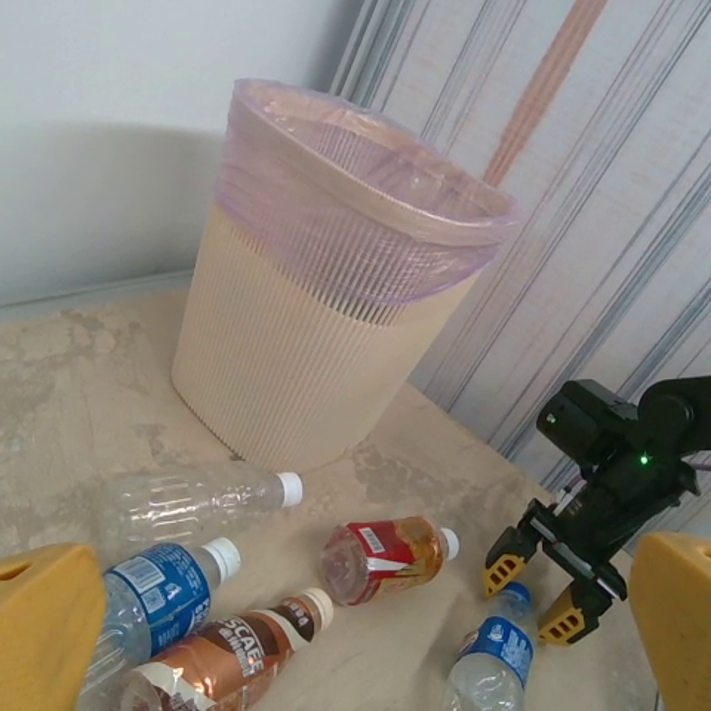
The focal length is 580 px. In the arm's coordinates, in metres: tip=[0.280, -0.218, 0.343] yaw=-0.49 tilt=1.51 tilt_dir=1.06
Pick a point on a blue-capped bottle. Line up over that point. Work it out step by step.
Blue-capped bottle: pixel (488, 677)
Going straight down, the gripper lands: below the image
Error right in the image ≈ 0.222 m
Error up in the image ≈ 0.187 m
Image right, in the arm's axes = (cos(yaw), sin(yaw)) = (cos(-0.49), sin(-0.49)) = (0.882, -0.471)
Image up, in the arm's axes = (-sin(yaw), cos(yaw)) = (0.471, 0.882)
Move = error right × image right + error up × image up = 0.222 × (0.882, -0.471) + 0.187 × (0.471, 0.882) = (0.284, 0.060) m
New position = tip + move = (0.280, -0.218) + (0.284, 0.060) = (0.564, -0.158) m
Distance to move = √(0.284² + 0.060²) = 0.290 m
Lined up already (within 0.02 m)? 0.290 ≥ 0.02, so no
